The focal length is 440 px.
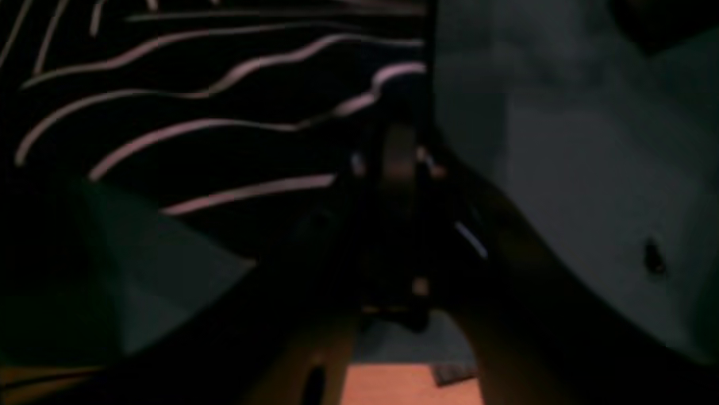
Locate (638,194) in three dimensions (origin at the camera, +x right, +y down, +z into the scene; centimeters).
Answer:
(14.1, -0.4, 20.4)

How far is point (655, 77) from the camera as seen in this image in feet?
0.68

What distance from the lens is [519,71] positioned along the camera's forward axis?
0.730ft

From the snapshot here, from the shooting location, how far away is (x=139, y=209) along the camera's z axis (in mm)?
249

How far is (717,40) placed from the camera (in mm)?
200

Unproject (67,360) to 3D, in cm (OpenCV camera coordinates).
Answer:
(-15.9, 8.6, 26.5)

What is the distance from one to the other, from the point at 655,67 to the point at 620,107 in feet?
0.09

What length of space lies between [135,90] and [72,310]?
0.411 ft

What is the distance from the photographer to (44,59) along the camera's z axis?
27.1 centimetres

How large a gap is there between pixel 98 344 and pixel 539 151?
256mm

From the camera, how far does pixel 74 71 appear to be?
262 millimetres

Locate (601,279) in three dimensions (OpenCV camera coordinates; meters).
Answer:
(0.120, 0.038, 0.205)

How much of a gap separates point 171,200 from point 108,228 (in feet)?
0.14

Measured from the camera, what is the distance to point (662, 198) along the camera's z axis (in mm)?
201

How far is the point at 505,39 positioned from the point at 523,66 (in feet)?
0.06

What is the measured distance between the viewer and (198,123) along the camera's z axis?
0.24m

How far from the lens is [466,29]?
0.23m
